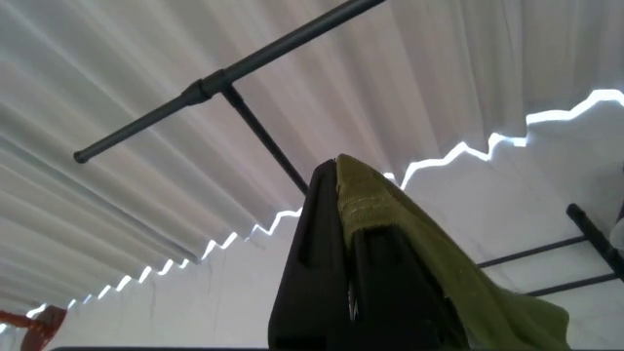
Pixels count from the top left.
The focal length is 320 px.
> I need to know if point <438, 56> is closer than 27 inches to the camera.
Nope
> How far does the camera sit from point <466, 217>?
53.5 inches, roughly.
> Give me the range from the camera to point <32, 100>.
47.2 inches from the camera.
